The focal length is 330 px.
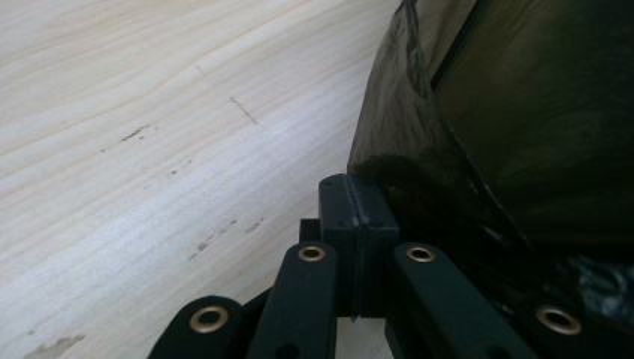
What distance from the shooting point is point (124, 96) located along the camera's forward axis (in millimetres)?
144

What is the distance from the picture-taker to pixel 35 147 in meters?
0.127

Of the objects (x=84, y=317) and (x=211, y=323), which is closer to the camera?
(x=211, y=323)

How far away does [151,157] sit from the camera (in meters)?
0.132

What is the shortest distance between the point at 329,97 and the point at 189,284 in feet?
0.339

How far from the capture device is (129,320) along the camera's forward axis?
0.343 ft

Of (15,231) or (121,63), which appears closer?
(15,231)

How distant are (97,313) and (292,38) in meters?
0.152

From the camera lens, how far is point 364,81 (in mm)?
168

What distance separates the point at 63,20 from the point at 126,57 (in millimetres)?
41

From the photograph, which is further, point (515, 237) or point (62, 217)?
point (62, 217)

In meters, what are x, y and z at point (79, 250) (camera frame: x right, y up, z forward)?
(-0.083, -0.025, 0.112)

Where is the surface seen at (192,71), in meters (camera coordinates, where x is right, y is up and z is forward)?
(-0.060, 0.052, 0.156)

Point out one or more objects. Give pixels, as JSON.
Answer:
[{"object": "film", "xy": [417, 180]}, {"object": "bag", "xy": [401, 124]}]

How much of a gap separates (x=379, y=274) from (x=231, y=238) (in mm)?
63

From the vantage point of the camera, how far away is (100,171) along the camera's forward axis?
0.126 m

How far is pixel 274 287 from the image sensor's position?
61 millimetres

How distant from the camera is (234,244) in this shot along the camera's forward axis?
12.1 cm
